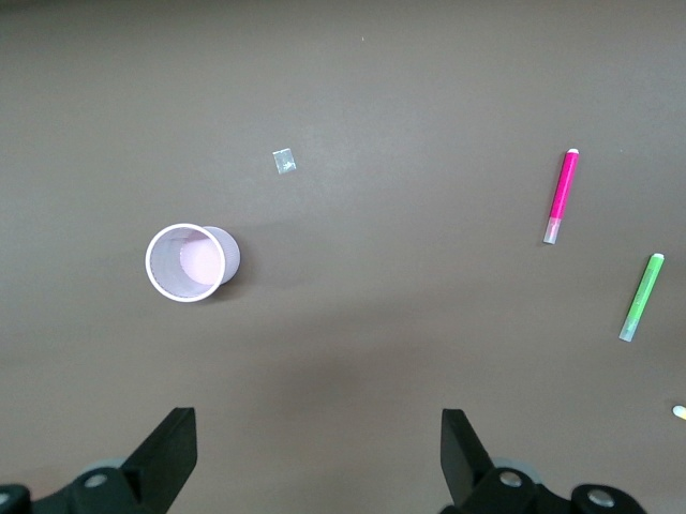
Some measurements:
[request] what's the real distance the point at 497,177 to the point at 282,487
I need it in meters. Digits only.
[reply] 0.538
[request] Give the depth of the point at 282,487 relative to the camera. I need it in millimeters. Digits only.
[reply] 603
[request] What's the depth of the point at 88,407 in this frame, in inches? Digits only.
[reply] 22.9
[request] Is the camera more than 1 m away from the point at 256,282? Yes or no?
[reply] no
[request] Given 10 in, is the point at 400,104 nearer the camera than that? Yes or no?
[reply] no
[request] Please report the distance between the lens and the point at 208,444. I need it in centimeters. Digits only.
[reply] 59.3
